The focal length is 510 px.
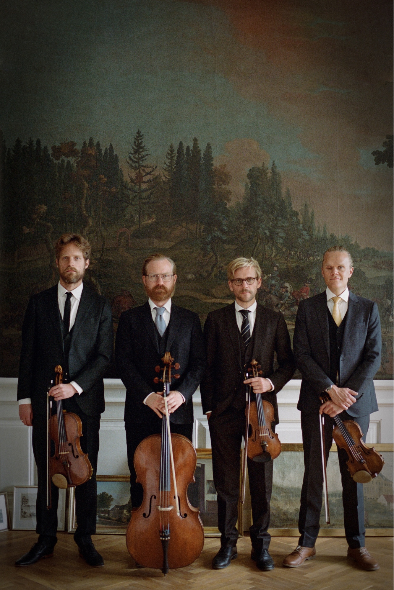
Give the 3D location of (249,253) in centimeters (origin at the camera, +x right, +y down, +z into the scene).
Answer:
(40, -32, 390)

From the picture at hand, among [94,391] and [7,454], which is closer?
[94,391]

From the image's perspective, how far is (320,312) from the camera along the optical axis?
308 cm

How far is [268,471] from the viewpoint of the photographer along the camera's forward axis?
289cm

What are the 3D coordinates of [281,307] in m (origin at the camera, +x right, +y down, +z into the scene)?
(0.65, 0.09, 3.90)

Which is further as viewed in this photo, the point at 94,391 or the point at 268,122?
the point at 268,122

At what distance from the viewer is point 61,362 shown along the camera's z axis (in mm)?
2988

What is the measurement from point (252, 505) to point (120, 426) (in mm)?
1248

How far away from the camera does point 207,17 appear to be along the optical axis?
3988 millimetres

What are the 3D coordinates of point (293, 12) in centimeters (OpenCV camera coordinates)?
(75, -222, 401)

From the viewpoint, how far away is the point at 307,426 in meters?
3.03

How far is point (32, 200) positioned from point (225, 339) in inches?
76.5

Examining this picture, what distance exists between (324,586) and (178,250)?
7.78 feet

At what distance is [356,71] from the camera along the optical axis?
13.1 ft

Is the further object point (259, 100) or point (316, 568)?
point (259, 100)

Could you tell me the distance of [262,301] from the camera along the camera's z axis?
388cm

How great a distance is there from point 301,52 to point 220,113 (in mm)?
804

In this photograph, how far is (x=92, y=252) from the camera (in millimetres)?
3887

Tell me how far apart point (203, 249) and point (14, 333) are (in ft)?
5.15

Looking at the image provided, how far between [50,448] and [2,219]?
6.37ft

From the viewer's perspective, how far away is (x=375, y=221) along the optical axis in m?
3.97
